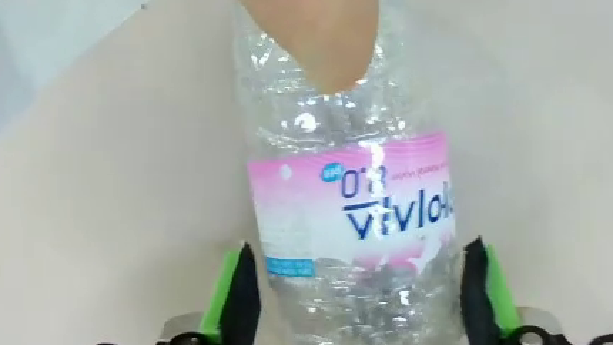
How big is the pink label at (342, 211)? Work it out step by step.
Physical size ~ 5.1 cm
Endpoints: (258, 223), (450, 198)
Size in pixels = sqrt((450 - 258)**2 + (223 - 198)**2) = 194 px
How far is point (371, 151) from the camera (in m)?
0.123
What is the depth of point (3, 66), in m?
1.101
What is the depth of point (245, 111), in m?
0.137
